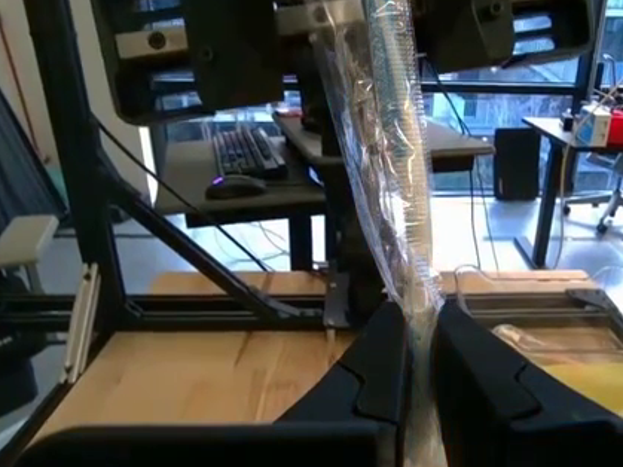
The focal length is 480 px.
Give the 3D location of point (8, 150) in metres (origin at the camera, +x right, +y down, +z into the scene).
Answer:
(-1.679, -0.462, 2.938)

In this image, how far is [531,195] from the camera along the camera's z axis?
342.0 centimetres

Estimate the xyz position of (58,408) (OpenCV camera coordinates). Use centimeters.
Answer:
(-28.3, 19.8, 58.5)

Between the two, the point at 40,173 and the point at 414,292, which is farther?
the point at 40,173

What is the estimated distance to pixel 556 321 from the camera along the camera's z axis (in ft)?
2.216

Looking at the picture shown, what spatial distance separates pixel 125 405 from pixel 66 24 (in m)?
0.433

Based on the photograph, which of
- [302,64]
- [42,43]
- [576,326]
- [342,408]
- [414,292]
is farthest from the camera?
[576,326]

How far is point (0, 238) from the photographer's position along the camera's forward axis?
1.191 m

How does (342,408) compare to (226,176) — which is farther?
(226,176)

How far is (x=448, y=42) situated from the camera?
0.167 m

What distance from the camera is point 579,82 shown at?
3402 millimetres

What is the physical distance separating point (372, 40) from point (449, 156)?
1.071m

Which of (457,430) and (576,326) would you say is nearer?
(457,430)

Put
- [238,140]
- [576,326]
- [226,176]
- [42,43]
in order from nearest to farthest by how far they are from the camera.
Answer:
[42,43]
[576,326]
[226,176]
[238,140]

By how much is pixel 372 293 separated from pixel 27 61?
3.592m

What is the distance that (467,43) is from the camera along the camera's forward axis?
0.161m

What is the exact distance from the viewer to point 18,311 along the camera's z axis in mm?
771

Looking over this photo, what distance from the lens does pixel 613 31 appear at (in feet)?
10.772

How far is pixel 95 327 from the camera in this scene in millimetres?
702

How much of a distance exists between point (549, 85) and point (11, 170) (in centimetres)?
360.5

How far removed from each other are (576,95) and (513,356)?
405.8 cm

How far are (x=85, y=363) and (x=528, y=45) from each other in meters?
0.647

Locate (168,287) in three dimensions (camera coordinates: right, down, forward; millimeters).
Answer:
(-226, 88, 816)
